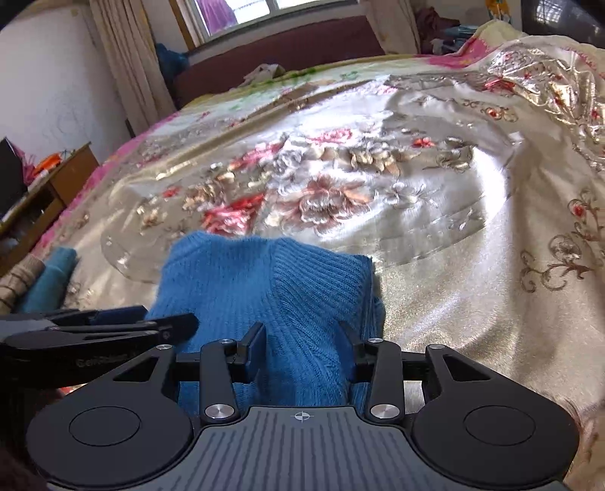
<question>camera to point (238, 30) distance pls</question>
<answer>~63 in</answer>
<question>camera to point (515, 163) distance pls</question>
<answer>~9 in</answer>
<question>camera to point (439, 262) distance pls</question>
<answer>~8 in</answer>
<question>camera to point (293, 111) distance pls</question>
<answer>~23 in</answer>
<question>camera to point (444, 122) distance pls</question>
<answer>~14 in</answer>
